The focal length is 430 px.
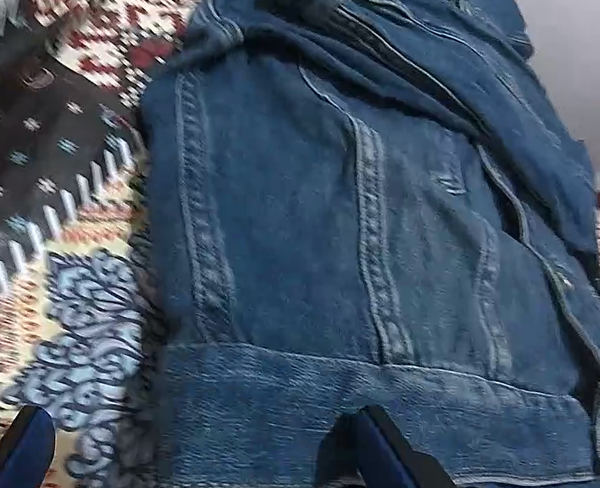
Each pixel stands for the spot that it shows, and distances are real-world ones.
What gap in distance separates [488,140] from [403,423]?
0.246 m

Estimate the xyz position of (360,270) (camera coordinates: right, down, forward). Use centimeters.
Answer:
(2.2, 0.9, 15.7)

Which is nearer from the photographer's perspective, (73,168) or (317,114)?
(73,168)

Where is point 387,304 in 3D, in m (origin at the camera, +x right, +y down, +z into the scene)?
(0.032, 0.021, 0.152)

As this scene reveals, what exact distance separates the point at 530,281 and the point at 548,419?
83 mm

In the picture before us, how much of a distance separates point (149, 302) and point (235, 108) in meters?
0.099

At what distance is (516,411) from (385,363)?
2.36 inches

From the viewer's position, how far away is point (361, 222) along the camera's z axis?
173 millimetres

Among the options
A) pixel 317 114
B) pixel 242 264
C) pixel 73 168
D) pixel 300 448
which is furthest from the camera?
pixel 317 114

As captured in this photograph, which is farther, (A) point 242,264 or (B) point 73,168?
(B) point 73,168

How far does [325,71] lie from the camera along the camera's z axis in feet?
0.780

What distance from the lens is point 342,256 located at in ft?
0.519

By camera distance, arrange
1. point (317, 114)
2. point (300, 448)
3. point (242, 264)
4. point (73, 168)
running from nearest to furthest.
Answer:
point (300, 448)
point (242, 264)
point (73, 168)
point (317, 114)

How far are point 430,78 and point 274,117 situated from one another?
13.2cm

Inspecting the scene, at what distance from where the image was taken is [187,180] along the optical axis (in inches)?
6.29

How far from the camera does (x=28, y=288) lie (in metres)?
0.134

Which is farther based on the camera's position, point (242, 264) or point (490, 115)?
point (490, 115)

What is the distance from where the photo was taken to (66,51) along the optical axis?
18.1 centimetres

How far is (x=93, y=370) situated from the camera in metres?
0.130

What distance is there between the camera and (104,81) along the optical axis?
0.616ft

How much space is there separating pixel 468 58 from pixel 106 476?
0.362 m

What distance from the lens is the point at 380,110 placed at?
0.810ft

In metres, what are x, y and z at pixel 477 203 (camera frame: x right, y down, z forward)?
(0.113, -0.028, 0.252)
